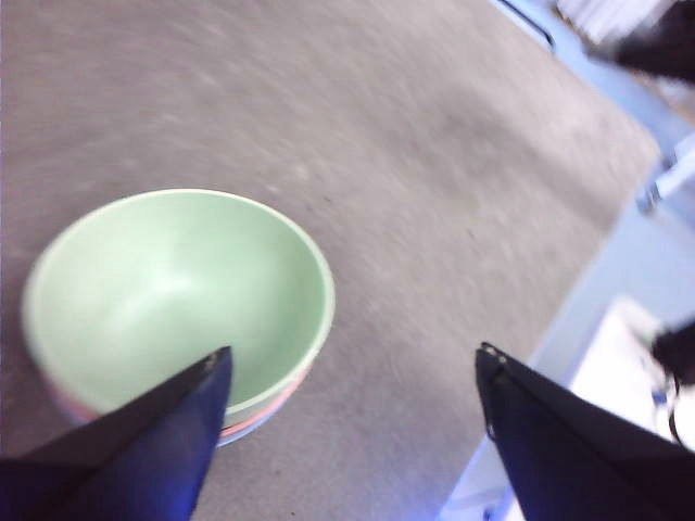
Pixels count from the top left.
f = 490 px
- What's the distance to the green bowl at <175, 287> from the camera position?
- About 339 millimetres
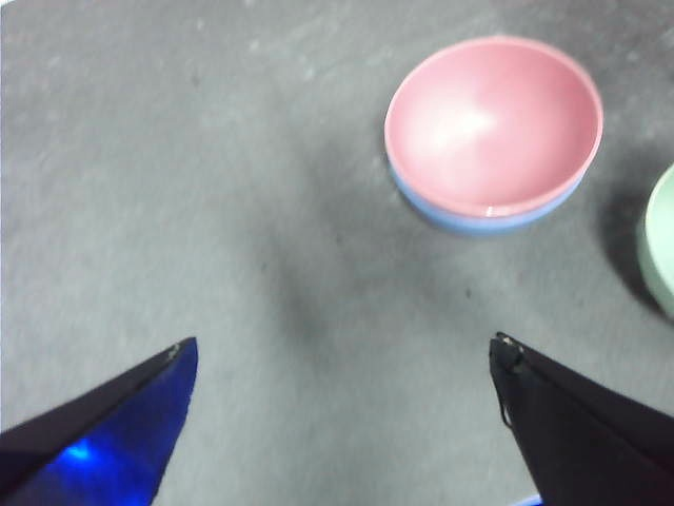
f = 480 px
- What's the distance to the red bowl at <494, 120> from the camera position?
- About 426 millimetres
